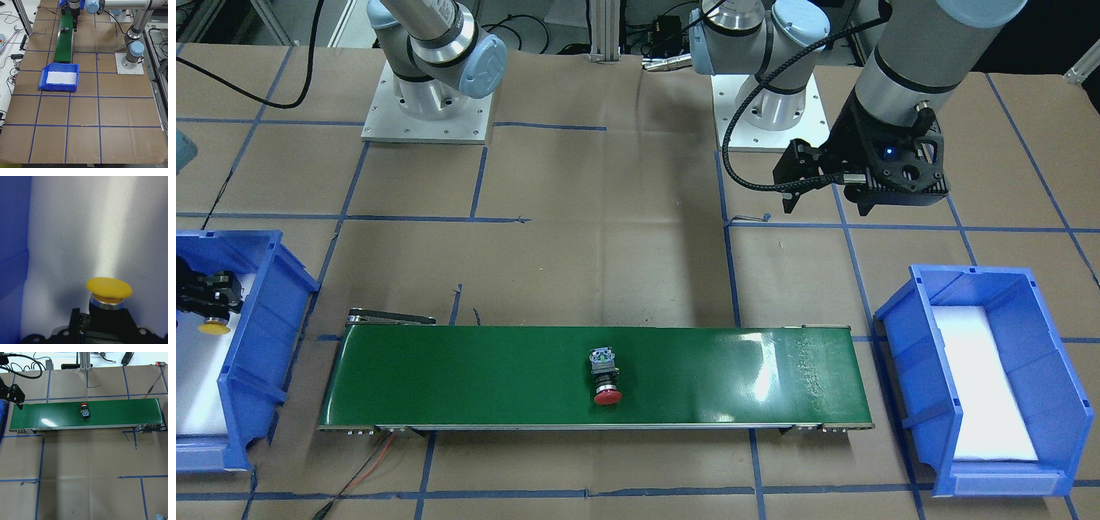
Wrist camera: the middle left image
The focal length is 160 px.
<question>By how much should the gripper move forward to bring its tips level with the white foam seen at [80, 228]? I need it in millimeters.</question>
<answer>~15 mm</answer>
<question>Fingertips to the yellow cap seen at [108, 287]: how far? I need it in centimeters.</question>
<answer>~3.3 cm</answer>
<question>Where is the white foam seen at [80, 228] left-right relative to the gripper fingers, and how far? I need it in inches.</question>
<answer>0.8 in to the left</answer>
